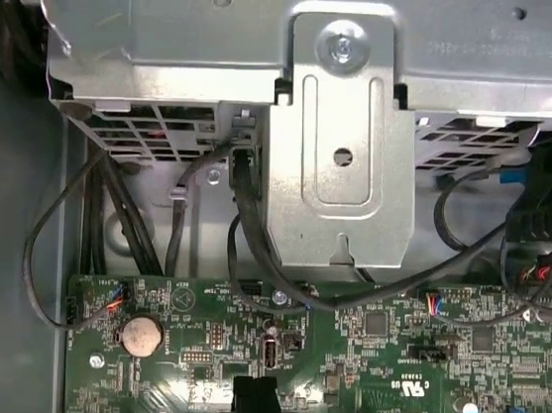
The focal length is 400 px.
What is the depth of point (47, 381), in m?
0.19
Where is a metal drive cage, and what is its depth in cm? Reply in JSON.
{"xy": [339, 149], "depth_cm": 12.8}
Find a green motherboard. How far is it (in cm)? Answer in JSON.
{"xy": [393, 347], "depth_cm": 20.7}
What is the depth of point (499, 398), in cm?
20.7
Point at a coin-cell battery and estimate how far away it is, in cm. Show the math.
Location: (141, 338)
Edge pixels: (127, 350), (157, 320)
Size in the image = √((157 − 127)² + (350 − 320)²) = 42 px
Actual size ≈ 2.1 cm
Distance from the camera = focal length × actual size / size in the image = 400 × 2.1 / 42 = 20.0 cm
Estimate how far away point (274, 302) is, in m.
0.21
